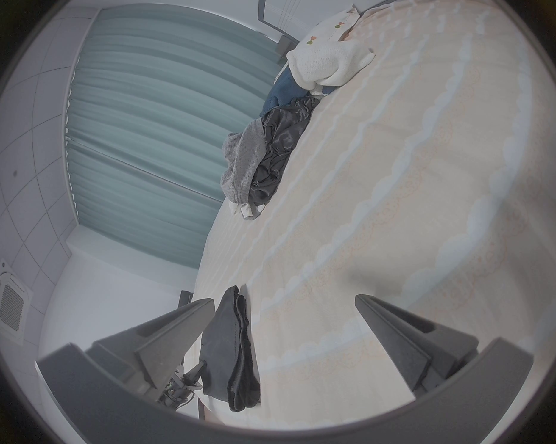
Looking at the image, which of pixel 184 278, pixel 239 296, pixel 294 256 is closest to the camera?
pixel 294 256

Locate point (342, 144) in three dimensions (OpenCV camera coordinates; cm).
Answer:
(8.6, -10.4, 18.5)

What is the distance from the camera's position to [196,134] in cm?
127.3

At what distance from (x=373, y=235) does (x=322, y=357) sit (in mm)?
115

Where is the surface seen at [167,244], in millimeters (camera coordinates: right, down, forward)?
(-1757, 357, 2129)

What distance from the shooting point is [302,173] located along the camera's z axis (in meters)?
0.253

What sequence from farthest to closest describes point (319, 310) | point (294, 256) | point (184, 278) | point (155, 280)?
point (184, 278) > point (155, 280) > point (294, 256) > point (319, 310)

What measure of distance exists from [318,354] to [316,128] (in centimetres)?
34.3

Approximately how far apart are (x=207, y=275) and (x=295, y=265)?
0.755 m

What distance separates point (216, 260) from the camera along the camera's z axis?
26.45 inches

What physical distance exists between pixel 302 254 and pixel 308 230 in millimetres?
31

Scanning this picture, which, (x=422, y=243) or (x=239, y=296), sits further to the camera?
(x=239, y=296)

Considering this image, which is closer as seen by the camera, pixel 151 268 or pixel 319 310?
pixel 319 310

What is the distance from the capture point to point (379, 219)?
0.365 ft

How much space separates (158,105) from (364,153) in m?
1.787

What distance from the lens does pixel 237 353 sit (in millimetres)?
195

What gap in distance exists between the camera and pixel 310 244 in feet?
0.574

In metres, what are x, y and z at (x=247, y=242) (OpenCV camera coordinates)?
(-0.076, 0.051, 0.375)

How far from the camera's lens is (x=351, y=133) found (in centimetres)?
17.3

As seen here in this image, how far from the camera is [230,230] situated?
62.3 centimetres

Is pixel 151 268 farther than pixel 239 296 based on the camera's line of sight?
Yes

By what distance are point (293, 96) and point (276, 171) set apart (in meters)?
0.187

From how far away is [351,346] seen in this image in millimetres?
90
